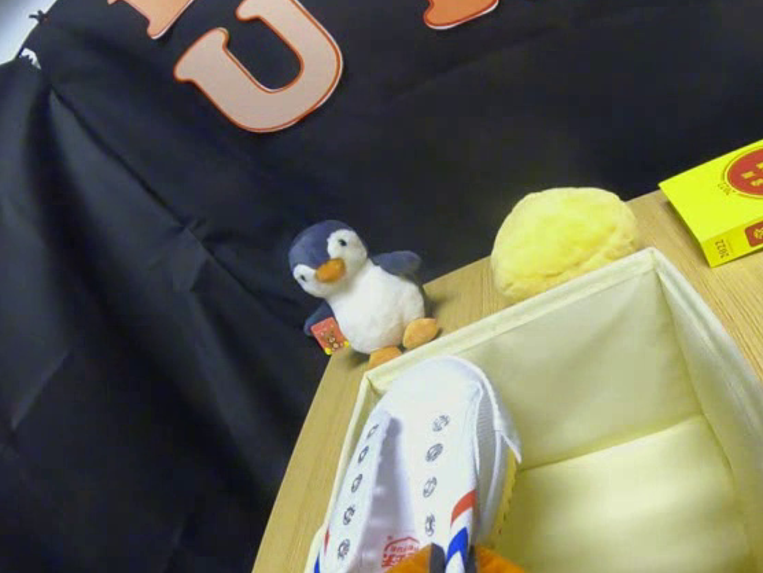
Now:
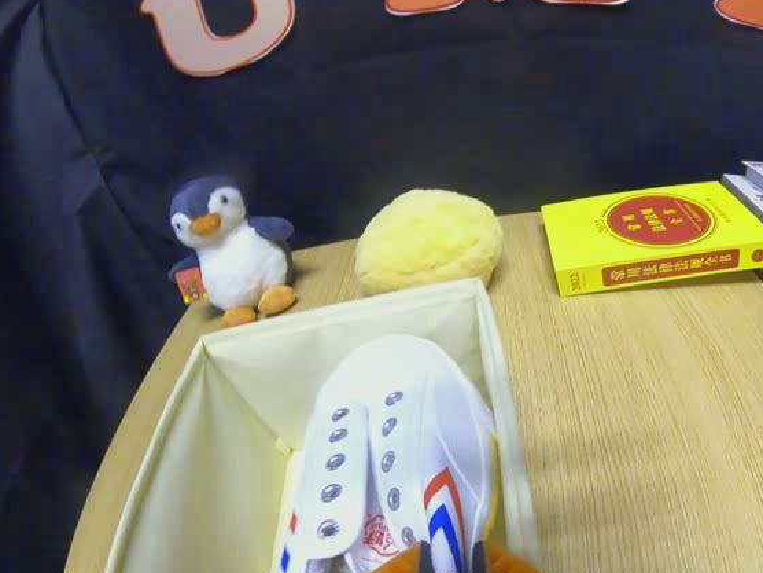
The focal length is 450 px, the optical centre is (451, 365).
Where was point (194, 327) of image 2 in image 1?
[341, 376]
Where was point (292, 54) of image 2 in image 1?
[354, 90]
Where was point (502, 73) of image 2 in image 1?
[565, 63]
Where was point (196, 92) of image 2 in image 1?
[272, 148]
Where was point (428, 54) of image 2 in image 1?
[487, 62]
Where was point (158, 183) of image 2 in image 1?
[263, 247]
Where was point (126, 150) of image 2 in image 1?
[221, 220]
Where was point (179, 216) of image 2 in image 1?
[301, 267]
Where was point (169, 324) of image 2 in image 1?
[313, 379]
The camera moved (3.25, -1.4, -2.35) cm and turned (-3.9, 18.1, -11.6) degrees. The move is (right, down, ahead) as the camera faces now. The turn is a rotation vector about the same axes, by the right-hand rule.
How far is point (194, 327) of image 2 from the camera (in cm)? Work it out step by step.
Match in image 1: (341, 376)
Lens distortion: too large to triangulate
Estimated depth: about 62.4 cm
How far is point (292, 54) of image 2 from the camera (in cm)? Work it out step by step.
Match in image 1: (354, 90)
Lens distortion: too large to triangulate
Estimated depth: about 51.9 cm
